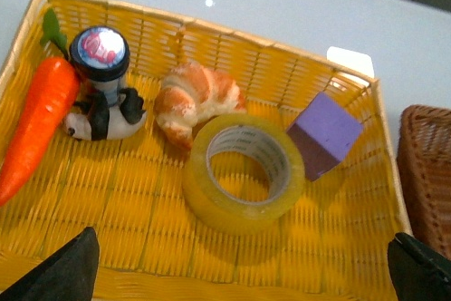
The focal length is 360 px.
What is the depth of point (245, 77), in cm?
40.8
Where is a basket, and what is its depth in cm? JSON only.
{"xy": [314, 271], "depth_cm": 34.5}
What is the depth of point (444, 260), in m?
0.084
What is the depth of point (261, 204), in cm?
30.8
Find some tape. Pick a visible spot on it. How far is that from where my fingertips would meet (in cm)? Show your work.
Where the fingertips would meet: pixel (238, 243), depth ≈ 10.2 cm
Tape: pixel (254, 137), depth ≈ 35.2 cm
Forward = object depth − fingertip depth = 35.2 − 10.2 = 25.0 cm
Right of the fingertips ≈ 3.8 cm
Down from the fingertips ≈ -5.0 cm
Straight-line distance = √(forward² + right² + down²) = √(25.0² + 3.8² + (-5.0)²) = 25.8 cm
